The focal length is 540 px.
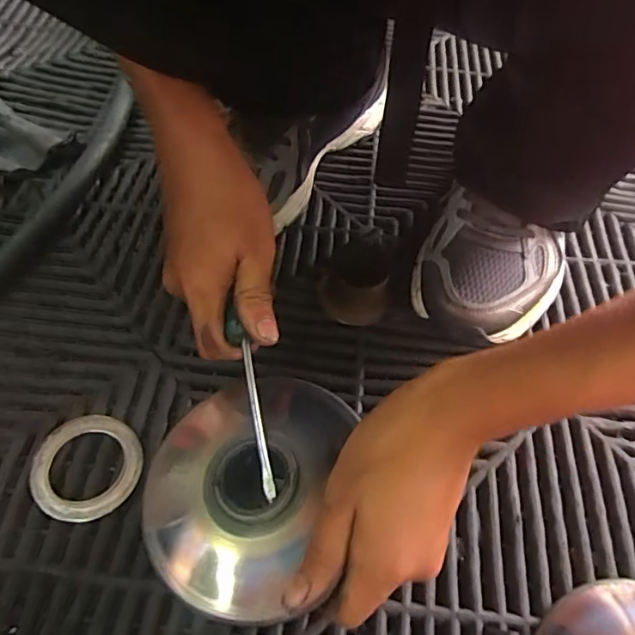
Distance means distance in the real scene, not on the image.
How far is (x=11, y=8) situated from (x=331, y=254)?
20.36 inches

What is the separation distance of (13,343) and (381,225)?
0.306 meters

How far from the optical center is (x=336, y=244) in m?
0.458

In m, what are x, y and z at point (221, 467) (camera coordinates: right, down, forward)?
(-0.053, 0.083, 0.300)

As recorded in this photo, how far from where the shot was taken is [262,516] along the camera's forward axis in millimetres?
282

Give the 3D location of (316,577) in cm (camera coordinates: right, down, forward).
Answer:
(0.0, 12.4, 25.6)

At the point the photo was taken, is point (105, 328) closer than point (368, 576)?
No

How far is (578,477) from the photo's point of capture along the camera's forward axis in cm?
34.8

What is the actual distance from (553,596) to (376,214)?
12.64 inches

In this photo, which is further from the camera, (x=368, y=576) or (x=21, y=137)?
(x=21, y=137)

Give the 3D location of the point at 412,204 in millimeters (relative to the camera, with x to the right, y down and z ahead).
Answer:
(88, -105, 494)

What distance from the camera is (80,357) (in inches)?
15.28

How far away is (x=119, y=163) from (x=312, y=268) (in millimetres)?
216

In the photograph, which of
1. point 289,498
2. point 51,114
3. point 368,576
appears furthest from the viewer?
point 51,114

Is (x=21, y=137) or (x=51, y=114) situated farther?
(x=51, y=114)

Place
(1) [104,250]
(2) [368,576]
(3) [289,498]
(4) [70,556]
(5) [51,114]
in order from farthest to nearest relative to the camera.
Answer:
(5) [51,114]
(1) [104,250]
(4) [70,556]
(3) [289,498]
(2) [368,576]

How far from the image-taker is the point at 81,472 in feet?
1.113

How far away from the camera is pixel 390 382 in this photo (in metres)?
0.392

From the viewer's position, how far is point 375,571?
9.99 inches

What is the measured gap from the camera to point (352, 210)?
48.6 centimetres

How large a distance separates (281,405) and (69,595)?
0.522 ft

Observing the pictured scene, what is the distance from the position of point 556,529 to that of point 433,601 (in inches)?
3.62

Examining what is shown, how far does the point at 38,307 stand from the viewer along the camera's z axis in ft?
1.356
